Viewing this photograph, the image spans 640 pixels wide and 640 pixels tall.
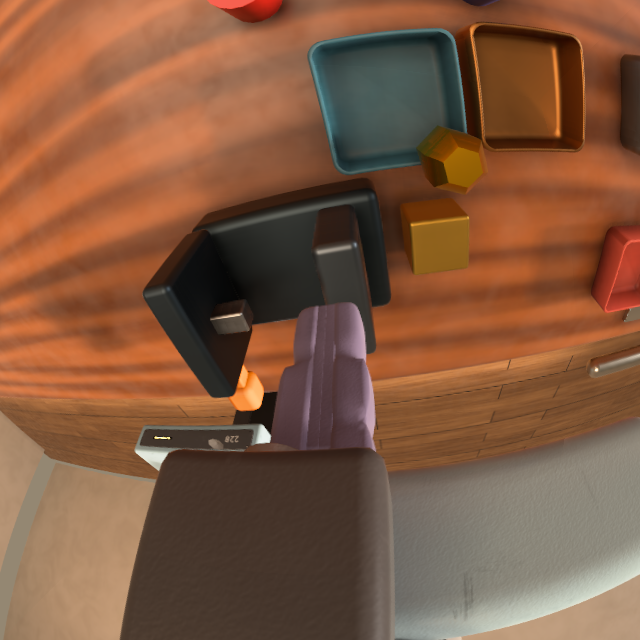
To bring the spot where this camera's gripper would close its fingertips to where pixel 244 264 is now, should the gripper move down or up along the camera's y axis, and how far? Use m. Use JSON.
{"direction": "up", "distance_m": 0.042}

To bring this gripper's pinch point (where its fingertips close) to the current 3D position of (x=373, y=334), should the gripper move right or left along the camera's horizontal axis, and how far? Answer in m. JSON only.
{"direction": "right", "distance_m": 0.029}

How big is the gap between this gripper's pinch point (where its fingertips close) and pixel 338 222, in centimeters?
8.4

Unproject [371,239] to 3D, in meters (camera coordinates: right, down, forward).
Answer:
(0.036, -0.055, 0.217)

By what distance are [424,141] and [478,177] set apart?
41 mm

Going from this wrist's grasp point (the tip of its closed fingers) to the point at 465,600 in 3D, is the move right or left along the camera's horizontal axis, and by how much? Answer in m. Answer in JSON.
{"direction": "right", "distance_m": 0.016}

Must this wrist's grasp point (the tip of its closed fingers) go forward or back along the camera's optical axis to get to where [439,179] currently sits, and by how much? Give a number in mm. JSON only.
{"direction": "forward", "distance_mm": 47}

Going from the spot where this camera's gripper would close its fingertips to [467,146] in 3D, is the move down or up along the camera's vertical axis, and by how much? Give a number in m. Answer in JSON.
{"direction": "up", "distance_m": 0.096}

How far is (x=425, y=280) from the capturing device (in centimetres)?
28.3

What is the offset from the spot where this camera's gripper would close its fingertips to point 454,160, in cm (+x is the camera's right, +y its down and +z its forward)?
(6.9, -8.8, 3.4)

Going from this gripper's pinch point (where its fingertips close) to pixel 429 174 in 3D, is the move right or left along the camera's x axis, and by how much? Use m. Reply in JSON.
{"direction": "right", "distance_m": 0.060}

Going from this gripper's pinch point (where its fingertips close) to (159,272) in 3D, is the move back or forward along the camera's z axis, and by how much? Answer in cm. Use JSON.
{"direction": "forward", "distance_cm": 5.5}

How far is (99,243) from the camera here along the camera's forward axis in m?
0.27

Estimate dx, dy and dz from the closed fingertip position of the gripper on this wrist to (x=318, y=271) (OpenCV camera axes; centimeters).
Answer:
(-0.6, -2.6, 5.5)

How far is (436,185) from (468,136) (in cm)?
3.6

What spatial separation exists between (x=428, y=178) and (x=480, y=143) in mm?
41

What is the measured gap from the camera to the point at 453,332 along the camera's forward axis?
32.3 cm

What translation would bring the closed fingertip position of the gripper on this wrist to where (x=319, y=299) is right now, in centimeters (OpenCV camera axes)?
(-0.6, -1.6, 13.4)

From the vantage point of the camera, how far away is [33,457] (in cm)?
293.4

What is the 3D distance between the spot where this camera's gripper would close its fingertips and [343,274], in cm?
6.0
